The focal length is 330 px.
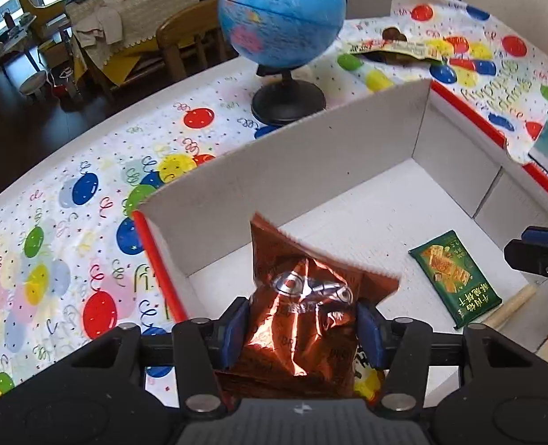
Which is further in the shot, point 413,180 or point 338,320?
point 413,180

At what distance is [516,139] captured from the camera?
346 millimetres

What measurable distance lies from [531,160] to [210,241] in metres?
0.40

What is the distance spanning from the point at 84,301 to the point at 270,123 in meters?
0.29

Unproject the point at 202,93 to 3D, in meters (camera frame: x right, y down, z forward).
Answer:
(-0.107, -0.190, 0.460)

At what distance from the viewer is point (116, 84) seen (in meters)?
1.63

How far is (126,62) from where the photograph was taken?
1620mm

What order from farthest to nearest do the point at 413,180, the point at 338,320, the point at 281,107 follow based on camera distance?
the point at 281,107
the point at 413,180
the point at 338,320

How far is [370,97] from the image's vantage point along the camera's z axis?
0.830 feet

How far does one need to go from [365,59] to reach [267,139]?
344mm

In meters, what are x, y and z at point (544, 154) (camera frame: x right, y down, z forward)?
(0.336, -0.088, 0.310)

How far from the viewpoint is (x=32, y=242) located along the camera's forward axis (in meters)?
0.34

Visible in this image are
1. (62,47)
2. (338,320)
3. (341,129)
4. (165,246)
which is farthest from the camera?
(62,47)

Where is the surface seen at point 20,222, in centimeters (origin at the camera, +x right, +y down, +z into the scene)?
(-35.4, -0.1, 36.5)

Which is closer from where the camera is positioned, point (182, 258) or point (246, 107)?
point (182, 258)

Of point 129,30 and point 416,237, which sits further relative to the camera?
point 129,30

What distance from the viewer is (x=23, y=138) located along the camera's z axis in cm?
180.8

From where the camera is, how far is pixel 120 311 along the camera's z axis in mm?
285

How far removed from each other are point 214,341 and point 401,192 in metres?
0.28

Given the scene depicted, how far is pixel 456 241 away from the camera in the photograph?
27.6cm

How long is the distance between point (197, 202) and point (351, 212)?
6.07 inches

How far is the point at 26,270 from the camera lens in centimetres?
32.1

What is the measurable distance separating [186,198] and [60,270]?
8.21 inches
